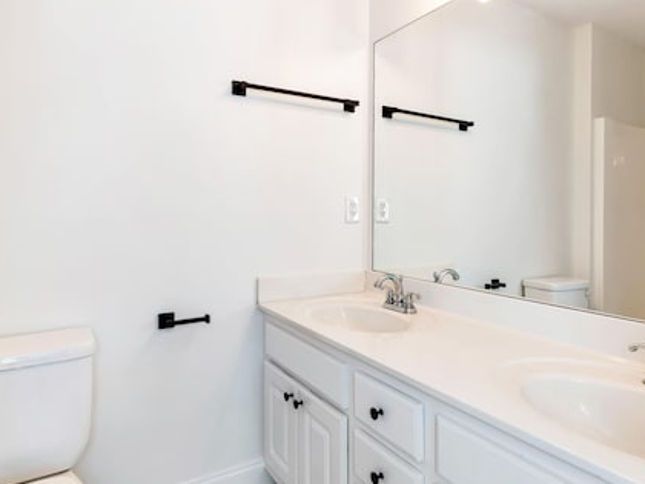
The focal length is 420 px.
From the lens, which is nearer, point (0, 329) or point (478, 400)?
point (478, 400)

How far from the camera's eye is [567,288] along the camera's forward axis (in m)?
1.30

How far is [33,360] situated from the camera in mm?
1241

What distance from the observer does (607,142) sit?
1.18m

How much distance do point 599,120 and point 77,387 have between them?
67.8 inches

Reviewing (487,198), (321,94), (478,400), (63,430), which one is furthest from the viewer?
(321,94)

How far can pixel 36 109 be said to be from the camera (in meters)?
1.37

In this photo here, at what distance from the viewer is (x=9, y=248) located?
1365 millimetres

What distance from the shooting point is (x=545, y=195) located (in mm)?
1358

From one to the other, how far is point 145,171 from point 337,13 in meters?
1.15

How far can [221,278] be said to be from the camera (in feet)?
5.67

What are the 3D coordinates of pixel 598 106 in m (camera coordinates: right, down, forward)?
(0.79, -0.39, 1.19)

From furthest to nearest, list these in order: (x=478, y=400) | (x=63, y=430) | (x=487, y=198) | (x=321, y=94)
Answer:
1. (x=321, y=94)
2. (x=487, y=198)
3. (x=63, y=430)
4. (x=478, y=400)

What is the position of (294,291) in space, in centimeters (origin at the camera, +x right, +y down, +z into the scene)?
(-12, 21, 188)

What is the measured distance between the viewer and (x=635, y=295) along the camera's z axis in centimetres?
113

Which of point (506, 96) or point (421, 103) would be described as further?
point (421, 103)

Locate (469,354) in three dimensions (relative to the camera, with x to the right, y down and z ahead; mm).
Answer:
(403, 303, 1183)

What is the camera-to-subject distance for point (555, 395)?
1.03 m

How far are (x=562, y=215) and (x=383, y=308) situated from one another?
748mm

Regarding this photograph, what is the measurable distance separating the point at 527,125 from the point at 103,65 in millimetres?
1479

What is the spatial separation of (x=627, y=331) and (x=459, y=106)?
3.21 feet

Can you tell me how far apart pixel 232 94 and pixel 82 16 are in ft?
1.85
